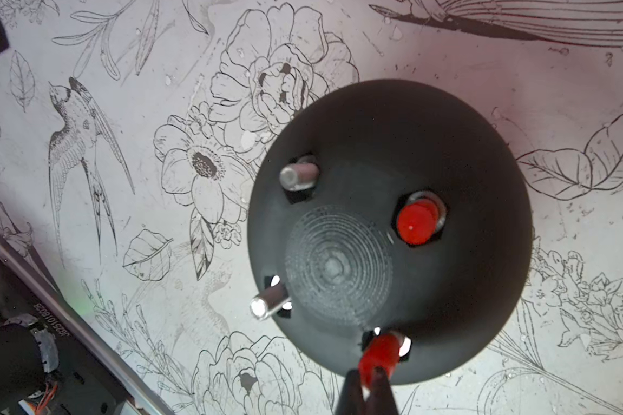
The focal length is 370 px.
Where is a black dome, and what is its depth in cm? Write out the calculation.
Location: (460, 158)
Endpoints: (372, 332), (416, 82)
Span in pixels = sqrt((416 - 372)^2 + (332 - 82)^2) = 254 px
Actual span ≈ 8.0 cm
Distance = focal length * actual span / span in pixels = 370 * 8.0 / 254 = 11.7 cm
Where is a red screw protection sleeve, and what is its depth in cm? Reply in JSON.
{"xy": [417, 221], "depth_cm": 9.4}
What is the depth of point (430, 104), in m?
0.125
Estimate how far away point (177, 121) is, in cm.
27.1
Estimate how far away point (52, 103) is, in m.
0.313
